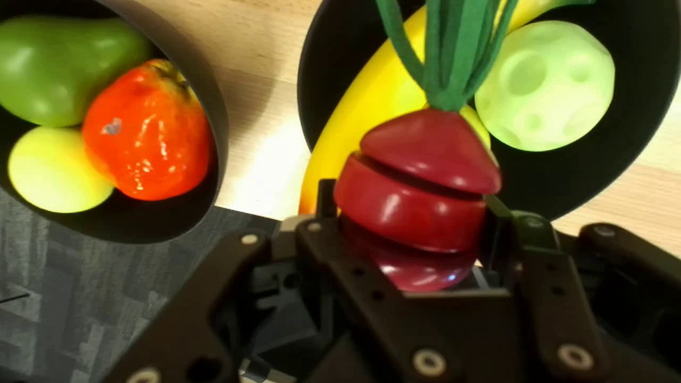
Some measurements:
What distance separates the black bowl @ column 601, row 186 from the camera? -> around 0.214 metres
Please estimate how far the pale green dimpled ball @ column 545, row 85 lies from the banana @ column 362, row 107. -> around 0.089 metres
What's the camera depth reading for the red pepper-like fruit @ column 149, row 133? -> around 0.217 metres
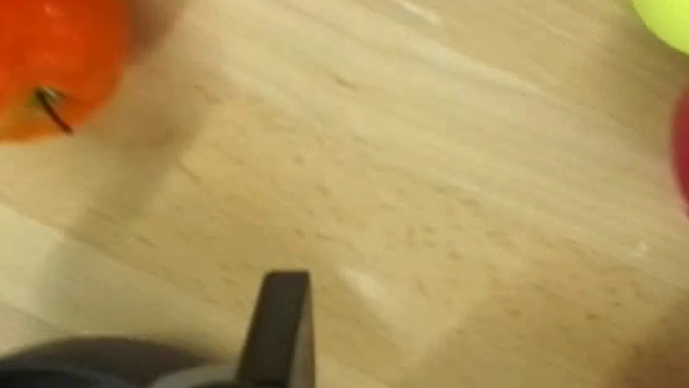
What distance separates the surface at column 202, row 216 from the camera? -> around 0.360 metres
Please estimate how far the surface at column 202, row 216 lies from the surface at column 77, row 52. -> around 0.091 metres
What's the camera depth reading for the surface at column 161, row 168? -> around 0.361 metres
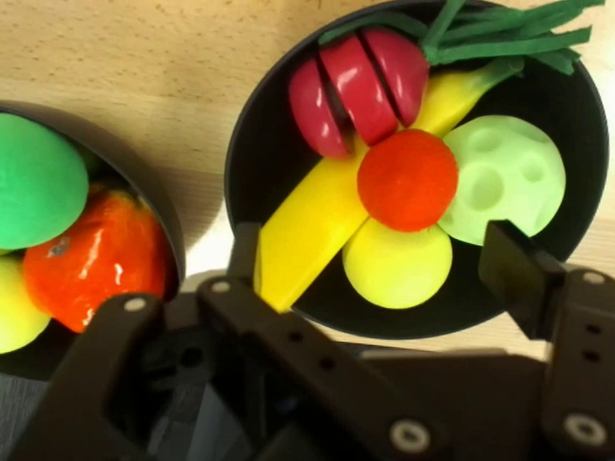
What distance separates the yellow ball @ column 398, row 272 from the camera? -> around 0.254 metres
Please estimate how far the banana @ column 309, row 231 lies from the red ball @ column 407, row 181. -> around 0.055 metres
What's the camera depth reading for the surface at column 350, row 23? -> around 0.194 metres
